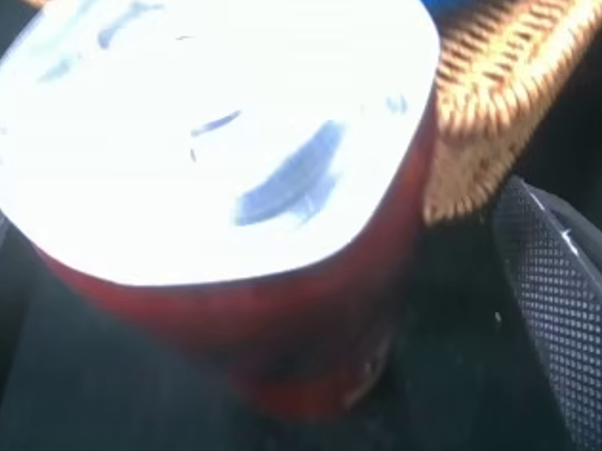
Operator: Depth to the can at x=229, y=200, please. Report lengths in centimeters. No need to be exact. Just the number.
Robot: 7
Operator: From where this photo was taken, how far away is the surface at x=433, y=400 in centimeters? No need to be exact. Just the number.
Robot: 20
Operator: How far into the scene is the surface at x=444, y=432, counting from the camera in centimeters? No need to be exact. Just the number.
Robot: 19
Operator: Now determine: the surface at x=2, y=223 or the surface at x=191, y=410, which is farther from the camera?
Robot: surface at x=191, y=410
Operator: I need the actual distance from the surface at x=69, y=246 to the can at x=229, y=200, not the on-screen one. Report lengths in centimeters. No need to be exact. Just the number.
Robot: 2
